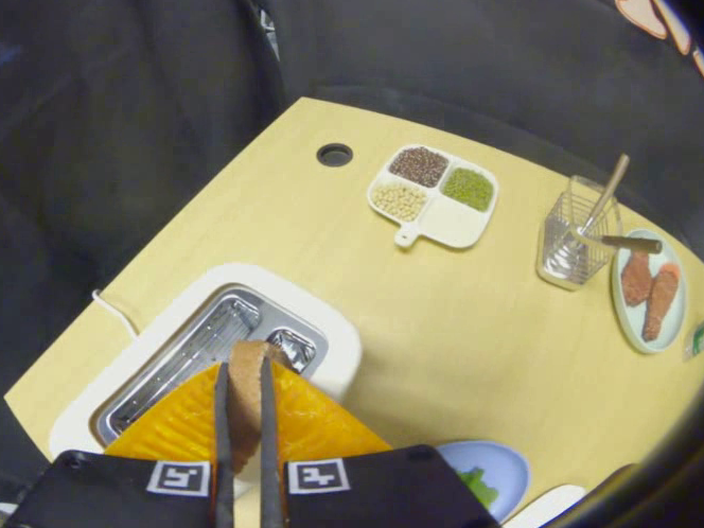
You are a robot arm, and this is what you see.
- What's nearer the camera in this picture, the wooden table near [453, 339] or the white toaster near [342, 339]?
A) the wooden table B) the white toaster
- B)
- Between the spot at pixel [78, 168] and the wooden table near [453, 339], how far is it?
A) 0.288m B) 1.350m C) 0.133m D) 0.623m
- D)
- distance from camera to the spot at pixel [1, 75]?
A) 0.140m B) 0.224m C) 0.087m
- B)
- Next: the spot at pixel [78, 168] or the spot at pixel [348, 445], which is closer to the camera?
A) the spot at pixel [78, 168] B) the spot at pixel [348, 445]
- B)
